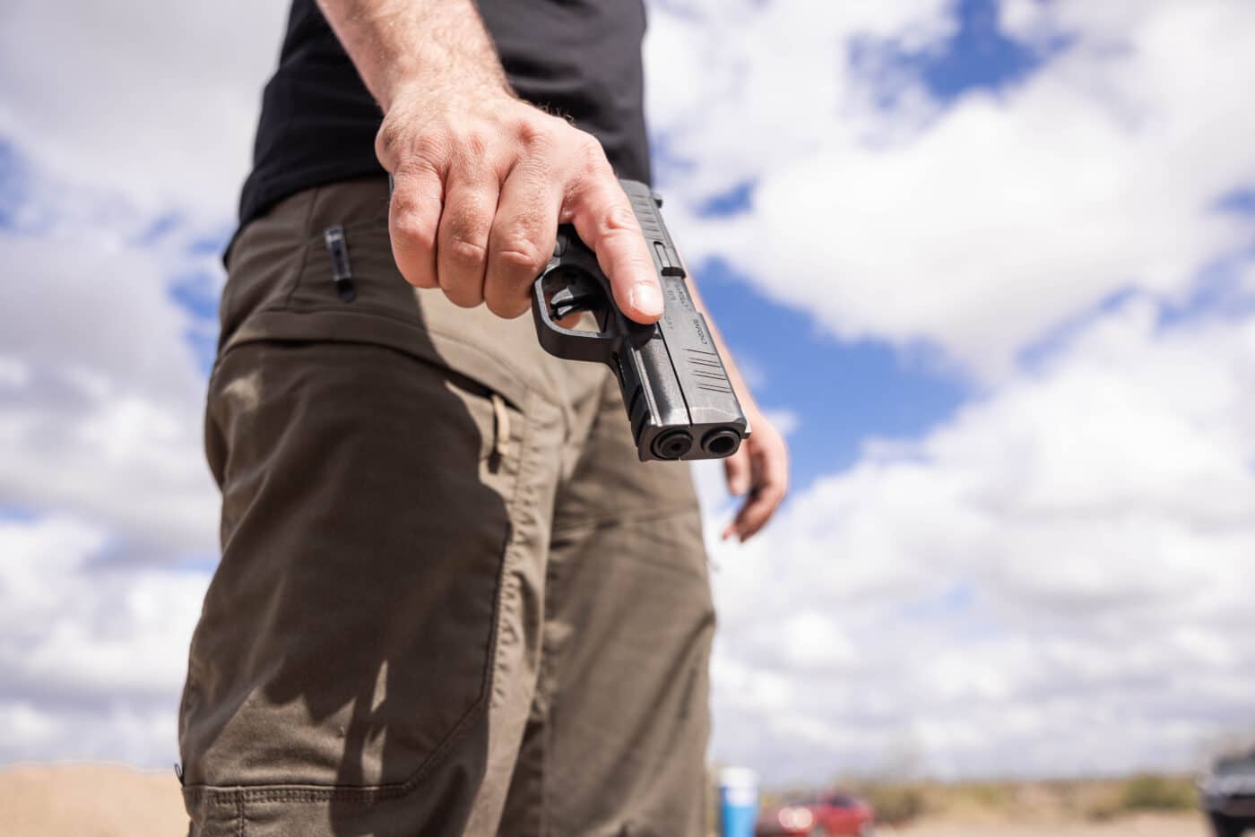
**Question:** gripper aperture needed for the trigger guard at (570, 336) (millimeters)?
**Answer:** 14 millimeters

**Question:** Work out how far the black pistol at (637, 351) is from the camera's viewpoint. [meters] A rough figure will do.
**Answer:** 0.59 meters

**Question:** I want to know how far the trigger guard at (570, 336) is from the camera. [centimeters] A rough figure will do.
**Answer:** 59 centimeters

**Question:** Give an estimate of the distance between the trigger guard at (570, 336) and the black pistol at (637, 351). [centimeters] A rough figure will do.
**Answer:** 3 centimeters

